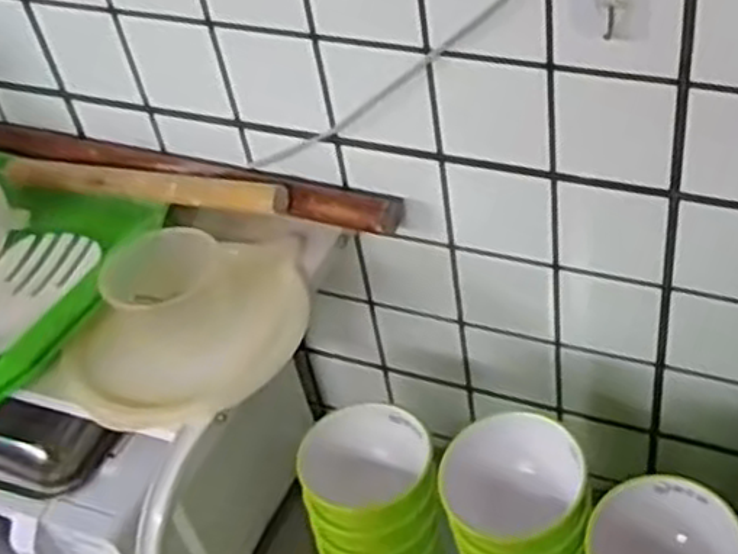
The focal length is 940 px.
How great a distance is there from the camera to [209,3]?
0.83m

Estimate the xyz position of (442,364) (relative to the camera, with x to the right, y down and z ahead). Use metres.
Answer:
(0.083, 0.096, 1.023)

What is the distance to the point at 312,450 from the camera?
81.7 centimetres

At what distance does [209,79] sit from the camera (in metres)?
0.89

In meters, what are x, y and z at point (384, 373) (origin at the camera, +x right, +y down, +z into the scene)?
(0.021, 0.110, 1.073)

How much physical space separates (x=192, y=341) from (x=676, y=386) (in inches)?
17.88

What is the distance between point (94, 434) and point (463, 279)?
14.39 inches

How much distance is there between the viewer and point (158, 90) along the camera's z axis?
93.0 centimetres

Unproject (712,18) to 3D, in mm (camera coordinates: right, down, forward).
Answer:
(238, -179, 625)

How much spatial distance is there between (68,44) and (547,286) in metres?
0.52

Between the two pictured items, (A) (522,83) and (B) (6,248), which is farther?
(B) (6,248)

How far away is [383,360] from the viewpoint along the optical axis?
3.443 ft

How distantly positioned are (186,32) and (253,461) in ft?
1.46

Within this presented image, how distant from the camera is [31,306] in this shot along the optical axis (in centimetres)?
85.8

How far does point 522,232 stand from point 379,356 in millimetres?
277

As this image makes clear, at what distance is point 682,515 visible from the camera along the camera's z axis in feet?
2.20

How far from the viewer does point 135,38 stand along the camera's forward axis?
0.90m

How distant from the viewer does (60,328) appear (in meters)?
0.81

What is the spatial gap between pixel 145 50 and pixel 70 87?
13.9cm
